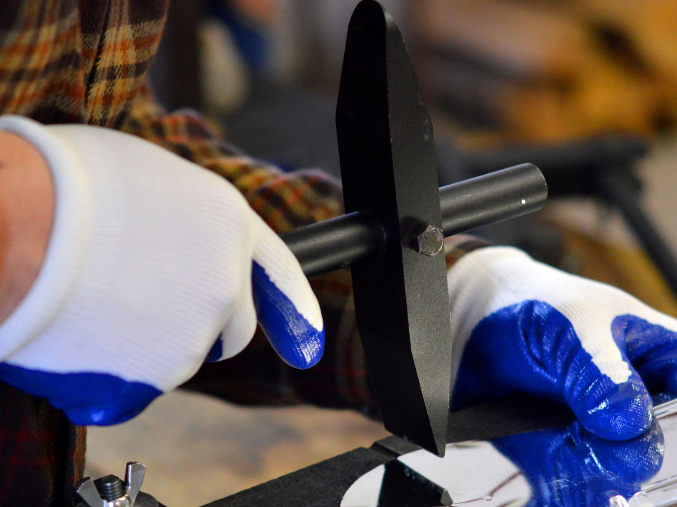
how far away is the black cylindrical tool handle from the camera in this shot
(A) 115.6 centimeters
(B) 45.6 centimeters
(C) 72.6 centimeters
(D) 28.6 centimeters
(C)
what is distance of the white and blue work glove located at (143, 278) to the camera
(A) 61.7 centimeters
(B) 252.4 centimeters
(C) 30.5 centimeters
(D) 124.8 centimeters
(A)
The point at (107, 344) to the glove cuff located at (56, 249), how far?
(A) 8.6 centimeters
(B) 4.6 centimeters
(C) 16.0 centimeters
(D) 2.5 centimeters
(B)
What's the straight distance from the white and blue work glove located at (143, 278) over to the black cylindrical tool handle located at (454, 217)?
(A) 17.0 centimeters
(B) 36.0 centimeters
(A)
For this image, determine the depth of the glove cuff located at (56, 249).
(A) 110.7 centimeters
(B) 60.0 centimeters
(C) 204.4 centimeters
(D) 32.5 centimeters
(B)
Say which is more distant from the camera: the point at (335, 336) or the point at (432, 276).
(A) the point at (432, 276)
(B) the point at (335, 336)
(B)
